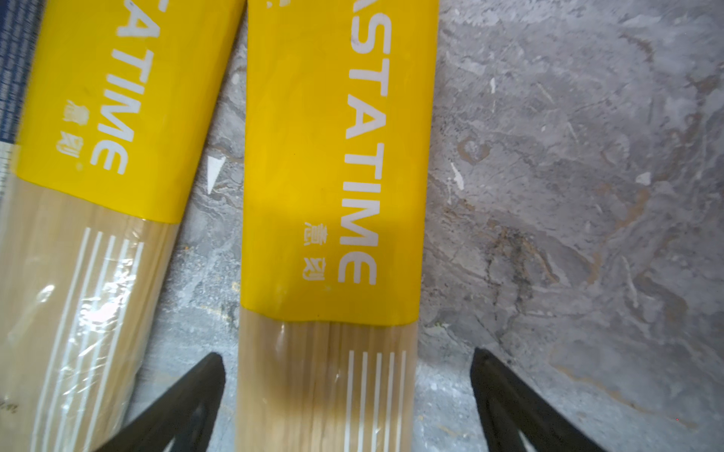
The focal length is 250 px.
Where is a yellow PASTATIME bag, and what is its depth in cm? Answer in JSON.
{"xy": [340, 76], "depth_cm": 9.7}
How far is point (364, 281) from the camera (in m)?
0.099
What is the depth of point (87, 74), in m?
0.110
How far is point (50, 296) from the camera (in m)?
0.116
